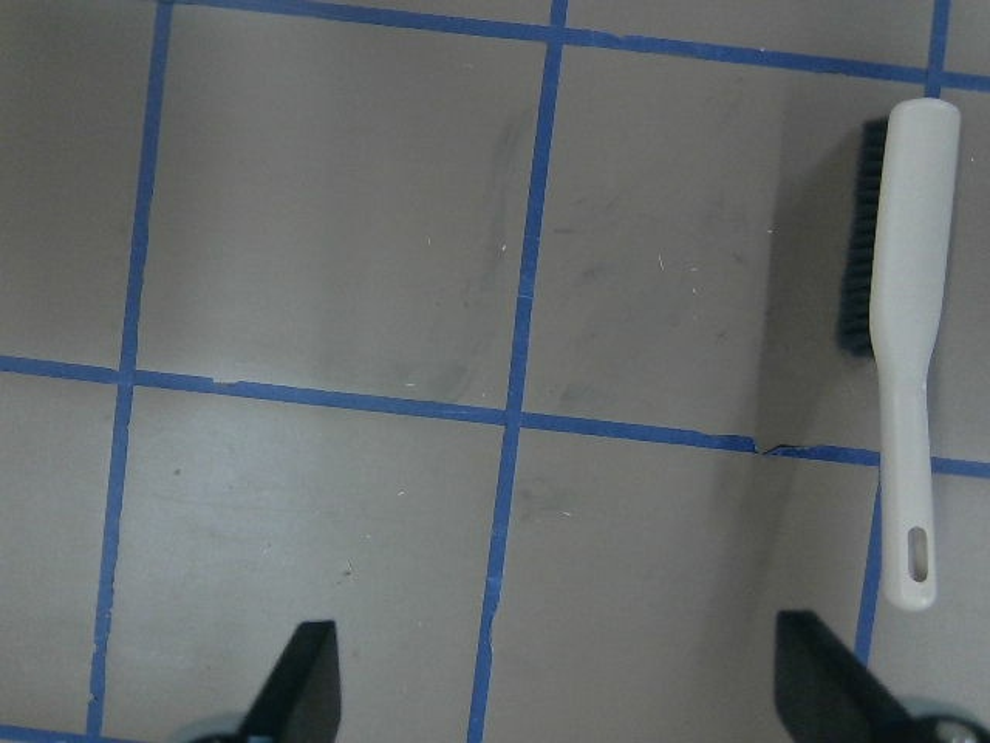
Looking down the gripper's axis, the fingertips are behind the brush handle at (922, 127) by 25.3 centimetres.
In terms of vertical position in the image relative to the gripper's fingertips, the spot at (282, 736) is further down.
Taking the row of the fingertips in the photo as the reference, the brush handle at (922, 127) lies above it.
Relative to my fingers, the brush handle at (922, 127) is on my right.
